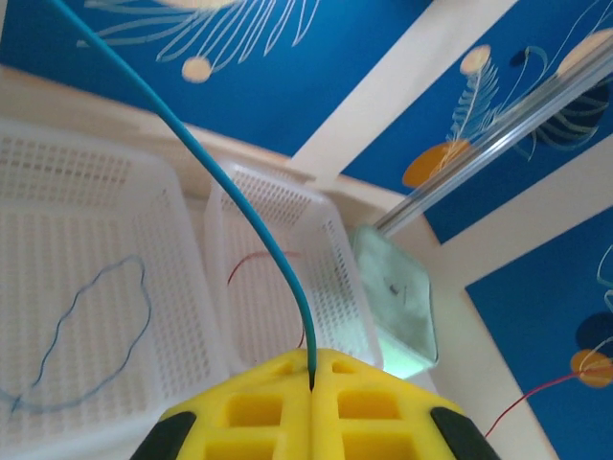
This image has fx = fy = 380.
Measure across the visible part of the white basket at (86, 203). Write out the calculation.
Real size ≈ 33.3 cm
Edges: (113, 145), (113, 441)
Size in pixels = 441 − 145 = 296 px
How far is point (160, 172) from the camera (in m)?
0.499
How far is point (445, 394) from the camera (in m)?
0.836
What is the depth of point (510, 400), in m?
0.741
